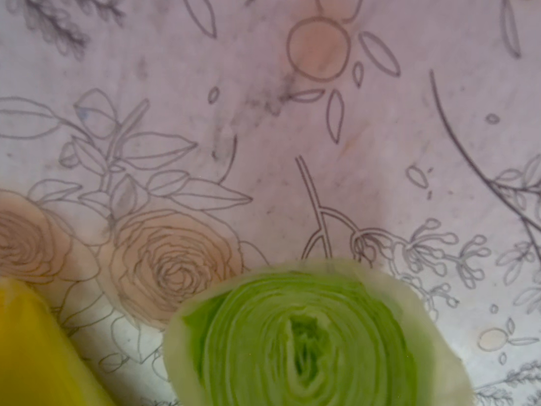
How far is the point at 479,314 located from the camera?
0.089m

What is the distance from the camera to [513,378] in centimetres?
9.8

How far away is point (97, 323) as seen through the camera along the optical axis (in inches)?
4.00

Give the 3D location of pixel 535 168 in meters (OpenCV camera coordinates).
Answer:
(0.062, -0.008, 0.071)

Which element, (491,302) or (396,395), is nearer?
(396,395)

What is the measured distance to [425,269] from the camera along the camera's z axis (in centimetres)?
8.5

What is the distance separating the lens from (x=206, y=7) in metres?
0.066

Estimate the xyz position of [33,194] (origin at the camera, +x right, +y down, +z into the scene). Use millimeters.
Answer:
(-56, -2, 87)

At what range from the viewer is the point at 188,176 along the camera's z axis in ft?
0.265

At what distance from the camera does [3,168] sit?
0.277 ft

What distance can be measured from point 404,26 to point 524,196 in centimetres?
4.8

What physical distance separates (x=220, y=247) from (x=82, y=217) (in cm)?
3.4

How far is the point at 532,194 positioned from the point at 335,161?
0.049 m

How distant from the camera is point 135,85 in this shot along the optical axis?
0.242ft

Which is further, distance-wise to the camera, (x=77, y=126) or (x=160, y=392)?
(x=160, y=392)

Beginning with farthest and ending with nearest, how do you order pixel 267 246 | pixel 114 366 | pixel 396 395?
pixel 114 366 → pixel 267 246 → pixel 396 395

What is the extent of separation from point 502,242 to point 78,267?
112 mm
